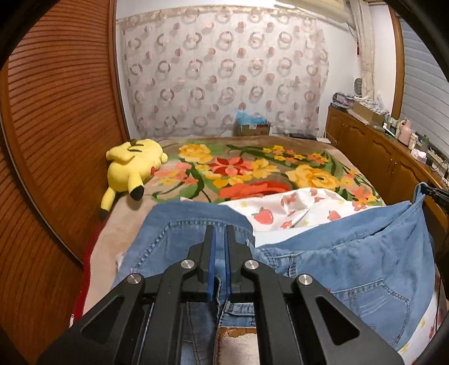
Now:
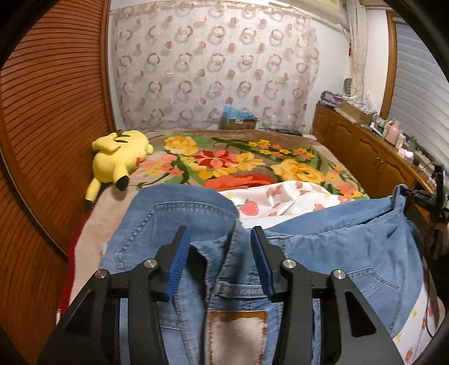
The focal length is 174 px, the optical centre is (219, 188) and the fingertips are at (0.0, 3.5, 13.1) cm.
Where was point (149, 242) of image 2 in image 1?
[163, 258]
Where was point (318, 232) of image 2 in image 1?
[330, 245]
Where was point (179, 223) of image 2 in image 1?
[192, 241]
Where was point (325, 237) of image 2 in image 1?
[337, 251]
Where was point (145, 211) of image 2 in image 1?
[159, 228]
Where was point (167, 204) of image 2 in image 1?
[180, 221]
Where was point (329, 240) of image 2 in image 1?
[341, 253]
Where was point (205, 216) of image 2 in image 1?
[217, 234]
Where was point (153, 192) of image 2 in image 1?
[167, 208]
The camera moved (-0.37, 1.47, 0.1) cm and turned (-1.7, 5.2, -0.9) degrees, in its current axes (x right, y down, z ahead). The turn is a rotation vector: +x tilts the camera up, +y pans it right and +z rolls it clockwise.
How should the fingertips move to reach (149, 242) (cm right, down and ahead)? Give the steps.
Match in image 1: (163, 258)
Lens distortion: too large to triangulate
Estimated depth ≈ 17.7 cm
Right of the camera ≈ -7.8 cm
Down from the camera ≈ 6.0 cm
Offset = (right, down, depth) - fingertips = (-7.8, 6.0, 17.7) - (0.0, 3.5, 13.1) = (-7.8, 2.5, 4.6) cm
Is that point where the fingertips would close? no
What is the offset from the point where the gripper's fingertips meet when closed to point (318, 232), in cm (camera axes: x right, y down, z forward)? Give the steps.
Match in image 1: (330, 245)
Lens distortion: too large to triangulate
Estimated depth ≈ 22.4 cm
Right of the camera ≈ 14.9 cm
Down from the camera ≈ 6.6 cm
Offset = (right, down, depth) - fingertips = (14.9, 6.6, 22.4) - (0.0, 3.5, 13.1) = (14.9, 3.1, 9.3) cm
Is that point where the fingertips would close? no
